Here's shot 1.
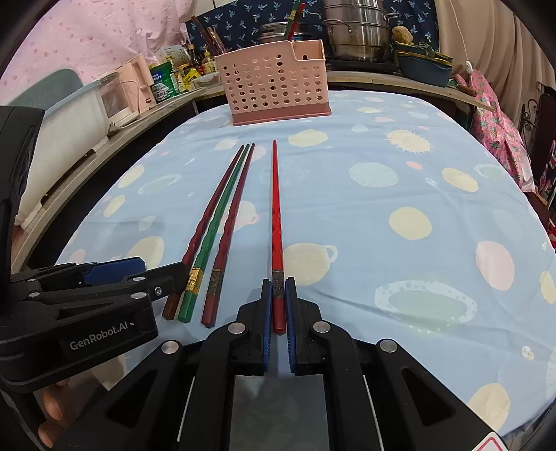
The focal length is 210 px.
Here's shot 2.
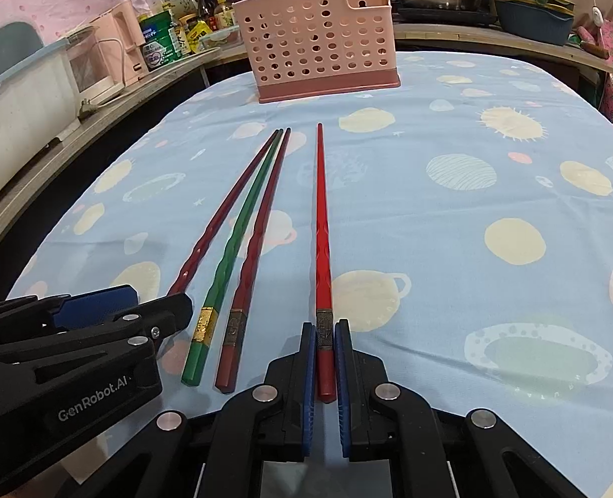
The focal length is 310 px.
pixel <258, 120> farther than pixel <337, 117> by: 4.4 centimetres
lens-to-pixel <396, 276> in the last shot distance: 14.2 centimetres
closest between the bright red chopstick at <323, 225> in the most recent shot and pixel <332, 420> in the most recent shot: Pixel <332, 420> in the most recent shot
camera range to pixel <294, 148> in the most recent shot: 25.4 centimetres
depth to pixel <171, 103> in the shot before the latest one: 48.1 centimetres
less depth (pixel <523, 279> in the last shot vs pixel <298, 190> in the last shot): Pixel <523, 279> in the last shot
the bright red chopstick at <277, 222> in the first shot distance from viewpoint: 16.4 centimetres
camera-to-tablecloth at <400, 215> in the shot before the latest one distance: 15.1 centimetres
